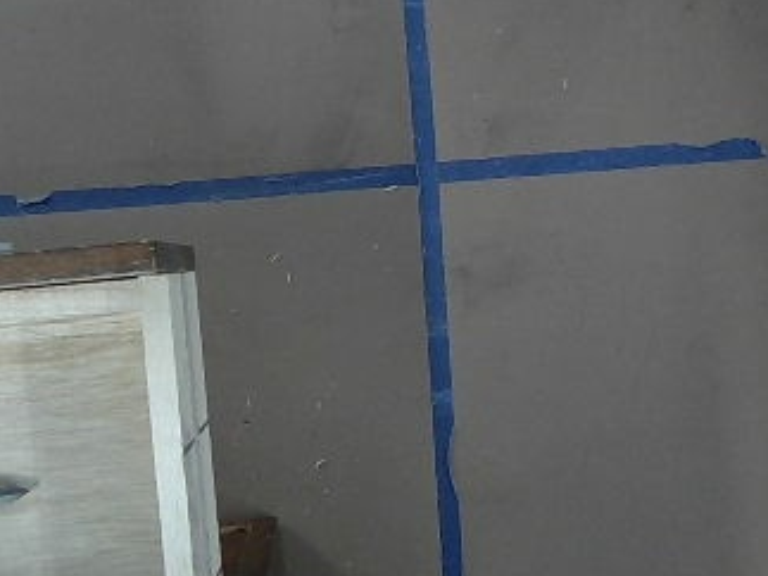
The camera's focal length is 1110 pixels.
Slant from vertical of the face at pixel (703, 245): 90 degrees
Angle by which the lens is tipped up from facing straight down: 5 degrees
